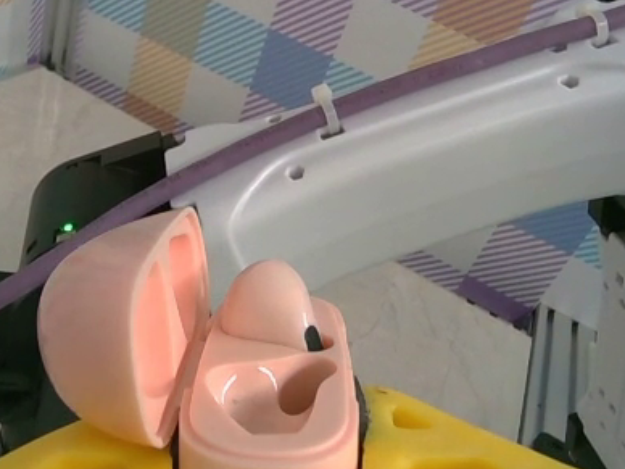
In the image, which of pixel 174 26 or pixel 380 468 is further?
pixel 174 26

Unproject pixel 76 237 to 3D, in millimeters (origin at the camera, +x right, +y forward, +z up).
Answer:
(-74, 195, -1)

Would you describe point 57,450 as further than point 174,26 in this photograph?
No

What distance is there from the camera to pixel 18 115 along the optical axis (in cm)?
72.0

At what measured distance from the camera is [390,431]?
0.076 meters

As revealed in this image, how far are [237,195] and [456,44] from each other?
0.565 m

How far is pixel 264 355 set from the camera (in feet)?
0.268

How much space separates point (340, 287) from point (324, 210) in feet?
1.591

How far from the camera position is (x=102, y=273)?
70mm

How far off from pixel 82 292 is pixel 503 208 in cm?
18.0

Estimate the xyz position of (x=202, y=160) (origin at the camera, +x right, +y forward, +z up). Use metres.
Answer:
(-0.037, 0.209, 0.025)

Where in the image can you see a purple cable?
[438, 66]

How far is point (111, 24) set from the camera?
841 millimetres

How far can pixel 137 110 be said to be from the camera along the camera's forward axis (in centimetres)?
88.9

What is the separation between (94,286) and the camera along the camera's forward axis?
0.068 m

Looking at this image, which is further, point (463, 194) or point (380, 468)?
point (463, 194)

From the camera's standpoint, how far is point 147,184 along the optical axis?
224 millimetres

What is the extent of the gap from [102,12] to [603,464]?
0.774 meters
